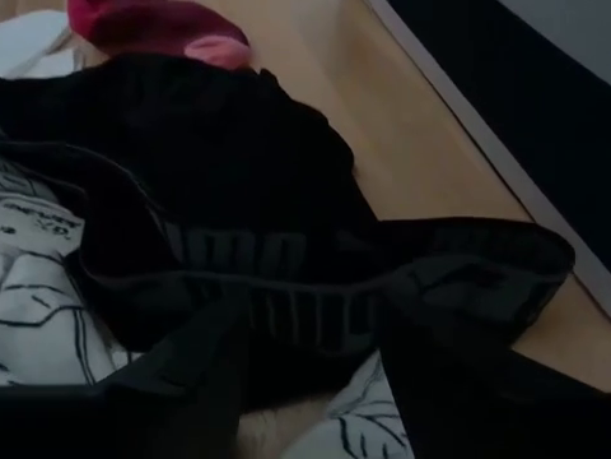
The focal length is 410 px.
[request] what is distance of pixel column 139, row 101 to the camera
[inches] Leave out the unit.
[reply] 7.8
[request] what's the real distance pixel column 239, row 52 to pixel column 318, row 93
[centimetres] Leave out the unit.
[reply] 6.1
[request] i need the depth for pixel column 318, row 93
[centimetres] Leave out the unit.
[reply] 26.7
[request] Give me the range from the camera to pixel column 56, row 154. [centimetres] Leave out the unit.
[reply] 15.8
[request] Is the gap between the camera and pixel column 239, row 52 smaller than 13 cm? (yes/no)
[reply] No
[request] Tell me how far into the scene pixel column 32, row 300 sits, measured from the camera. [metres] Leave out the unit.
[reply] 0.126
